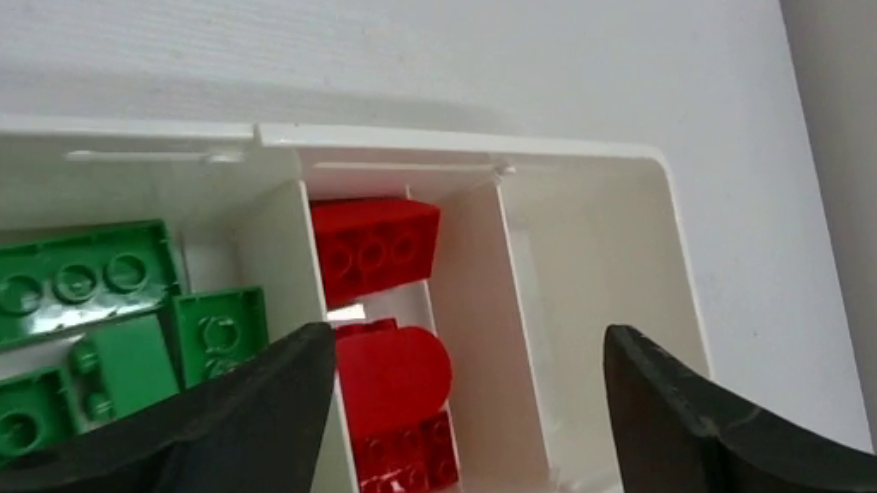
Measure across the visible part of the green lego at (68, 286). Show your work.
Real size ≈ 3.0 cm
Opposite edges: (60, 238), (75, 327)
Apparent size = sqrt((75 - 60)^2 + (327 - 238)^2) = 90 px
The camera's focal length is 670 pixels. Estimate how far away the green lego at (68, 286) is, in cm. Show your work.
Depth = focal length * real size / apparent size = 670 * 3.0 / 90 = 22.3 cm
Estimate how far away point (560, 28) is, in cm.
43.6
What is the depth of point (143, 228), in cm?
23.4
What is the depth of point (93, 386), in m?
0.206
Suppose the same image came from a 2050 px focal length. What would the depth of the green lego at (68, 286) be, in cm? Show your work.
Depth = focal length * real size / apparent size = 2050 * 3.0 / 90 = 68.3 cm
